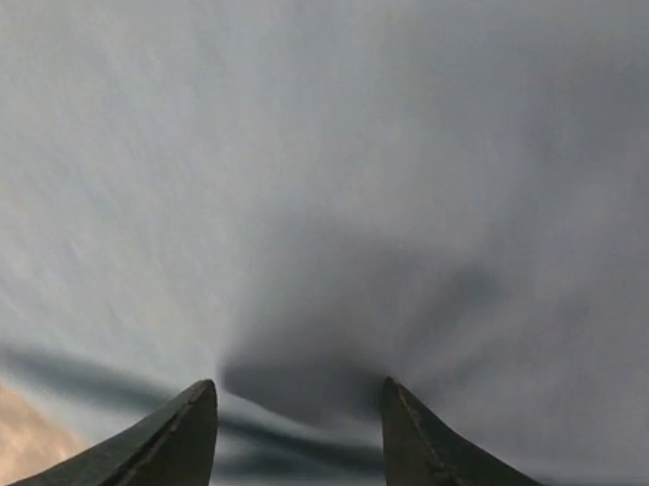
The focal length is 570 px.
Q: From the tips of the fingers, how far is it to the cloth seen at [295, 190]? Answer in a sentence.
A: From the end effector fingertips to the cloth seen at [295, 190] it is 5.4 centimeters.
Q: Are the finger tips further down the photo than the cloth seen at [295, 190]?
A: Yes.
